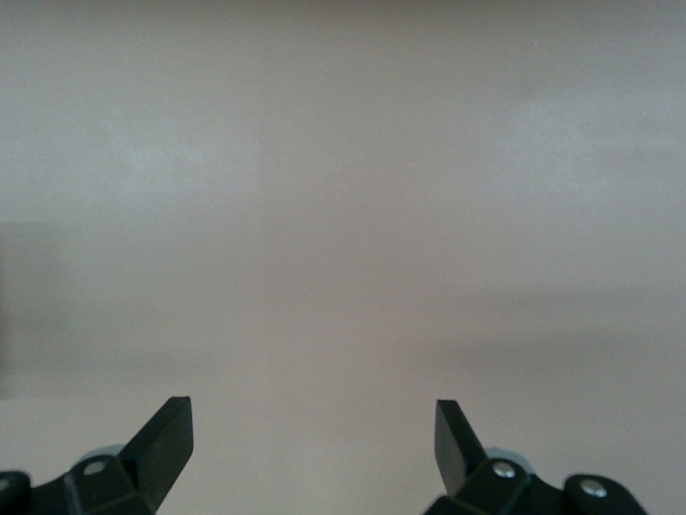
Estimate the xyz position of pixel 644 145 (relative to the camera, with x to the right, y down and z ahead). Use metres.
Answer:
(0.407, -0.155, 0.559)

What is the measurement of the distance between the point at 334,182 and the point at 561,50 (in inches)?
13.68

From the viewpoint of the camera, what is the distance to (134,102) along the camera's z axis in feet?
1.83

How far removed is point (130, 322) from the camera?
23.44 inches

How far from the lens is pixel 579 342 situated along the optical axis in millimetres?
596

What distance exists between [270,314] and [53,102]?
413 mm

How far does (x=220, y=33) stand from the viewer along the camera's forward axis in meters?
0.55

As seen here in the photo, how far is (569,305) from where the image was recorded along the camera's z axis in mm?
589

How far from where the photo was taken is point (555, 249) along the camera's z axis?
22.79 inches

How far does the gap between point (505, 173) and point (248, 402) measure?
1.611 feet

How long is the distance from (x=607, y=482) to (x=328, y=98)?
0.54 meters

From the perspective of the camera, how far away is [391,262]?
583 millimetres

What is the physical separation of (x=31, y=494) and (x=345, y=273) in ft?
1.61

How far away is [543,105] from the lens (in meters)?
0.55

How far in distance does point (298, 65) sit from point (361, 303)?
334 mm

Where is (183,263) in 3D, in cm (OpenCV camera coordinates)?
(-22.8, 0.6, 58.4)

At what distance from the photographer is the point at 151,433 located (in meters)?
0.12

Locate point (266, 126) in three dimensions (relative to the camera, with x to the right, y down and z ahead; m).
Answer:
(-0.107, -0.180, 0.560)
